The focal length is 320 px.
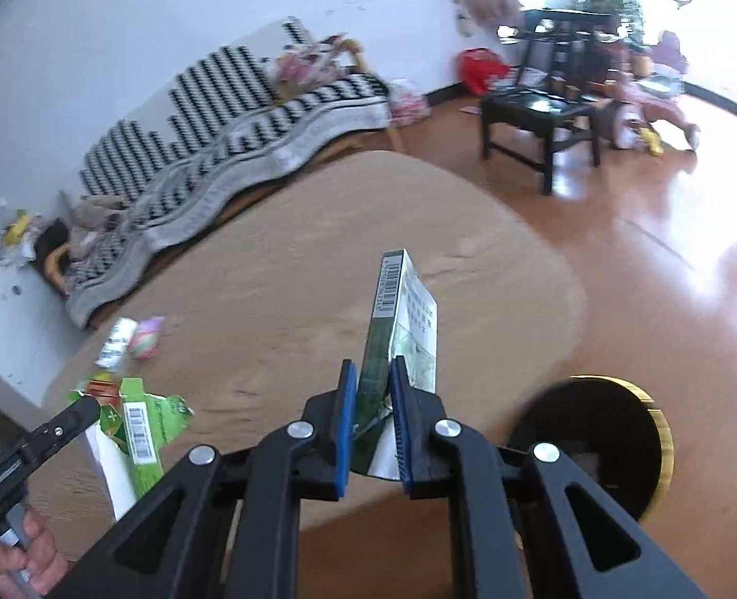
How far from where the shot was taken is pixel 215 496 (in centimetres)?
6.3

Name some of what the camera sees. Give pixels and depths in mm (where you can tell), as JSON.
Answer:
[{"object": "black bin", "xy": [599, 445], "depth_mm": 405}, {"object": "black chair", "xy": [543, 107], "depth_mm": 854}, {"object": "black-and-white striped throw", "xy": [247, 123]}, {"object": "toy", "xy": [146, 337], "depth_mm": 384}, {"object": "table", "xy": [278, 284], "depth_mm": 386}, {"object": "orange-brown glossy floor", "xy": [682, 264]}]

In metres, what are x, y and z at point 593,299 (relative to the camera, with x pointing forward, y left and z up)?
(0.669, -0.577, -0.004)

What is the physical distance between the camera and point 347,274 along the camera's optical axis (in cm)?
35.1

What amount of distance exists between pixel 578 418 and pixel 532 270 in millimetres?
324

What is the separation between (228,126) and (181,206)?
59.7cm

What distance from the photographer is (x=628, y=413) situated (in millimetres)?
313

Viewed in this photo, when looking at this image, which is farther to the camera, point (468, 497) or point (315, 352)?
point (315, 352)

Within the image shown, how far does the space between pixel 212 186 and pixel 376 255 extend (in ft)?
3.11

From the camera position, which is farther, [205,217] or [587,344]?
[205,217]

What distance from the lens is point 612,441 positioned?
366mm

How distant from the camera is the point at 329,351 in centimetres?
29.1

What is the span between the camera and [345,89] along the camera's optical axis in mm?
1010

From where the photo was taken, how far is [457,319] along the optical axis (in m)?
0.26

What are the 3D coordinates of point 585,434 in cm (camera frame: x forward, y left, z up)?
(42.3, -37.6, -23.8)

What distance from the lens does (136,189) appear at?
1.28 meters

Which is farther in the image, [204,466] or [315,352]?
[315,352]

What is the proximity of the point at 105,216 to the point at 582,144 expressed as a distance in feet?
7.61
